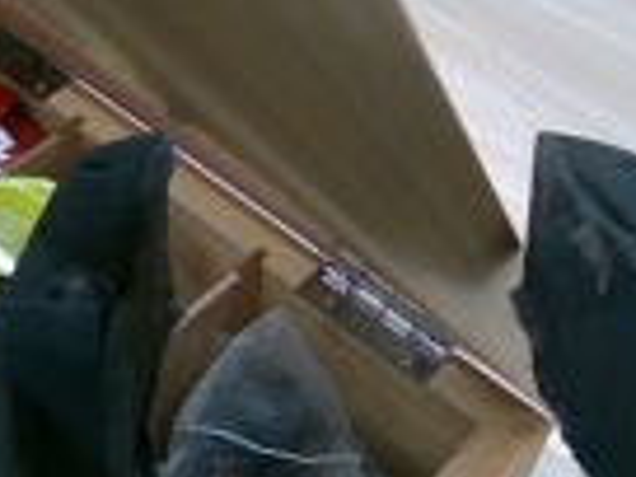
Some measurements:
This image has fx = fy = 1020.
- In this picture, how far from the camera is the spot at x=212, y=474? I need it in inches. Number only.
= 9.0
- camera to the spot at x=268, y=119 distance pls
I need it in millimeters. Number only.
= 69
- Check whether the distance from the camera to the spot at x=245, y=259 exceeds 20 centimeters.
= Yes
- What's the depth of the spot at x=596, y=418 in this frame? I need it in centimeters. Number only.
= 8.7
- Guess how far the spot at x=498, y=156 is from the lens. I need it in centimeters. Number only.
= 39.4
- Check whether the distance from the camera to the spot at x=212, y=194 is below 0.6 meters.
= Yes
